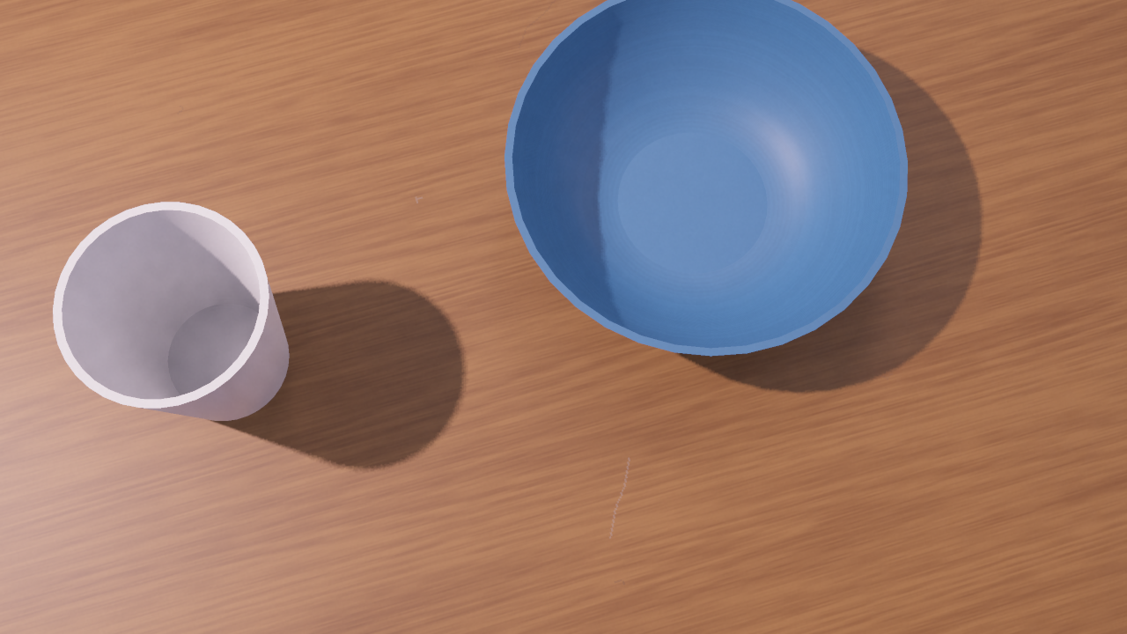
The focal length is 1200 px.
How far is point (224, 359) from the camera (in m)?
0.489
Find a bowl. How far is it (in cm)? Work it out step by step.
Location: (706, 171)
Endpoints: (506, 177), (907, 177)
Size in the image = 907 − 506 = 401 px
Real size ≈ 15.5 cm
Depth = focal length × real size / size in the image = 1200 × 15.5 / 401 = 46.4 cm
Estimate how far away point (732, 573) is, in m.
0.473
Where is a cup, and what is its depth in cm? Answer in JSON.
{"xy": [172, 314], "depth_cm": 48.2}
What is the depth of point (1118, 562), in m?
0.475
